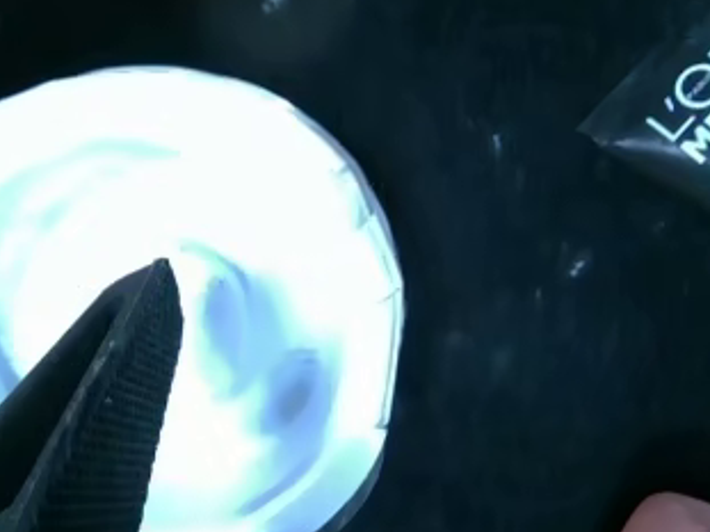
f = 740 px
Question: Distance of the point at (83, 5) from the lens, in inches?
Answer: That's 6.1 in.

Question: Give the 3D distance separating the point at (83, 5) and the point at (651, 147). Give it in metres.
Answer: They're about 0.124 m apart.

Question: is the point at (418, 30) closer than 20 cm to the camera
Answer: yep

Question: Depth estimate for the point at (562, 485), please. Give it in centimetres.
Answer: It's 18.5 cm away.

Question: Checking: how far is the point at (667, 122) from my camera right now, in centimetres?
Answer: That's 16.1 cm.

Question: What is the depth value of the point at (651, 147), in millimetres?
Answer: Close to 163 mm.

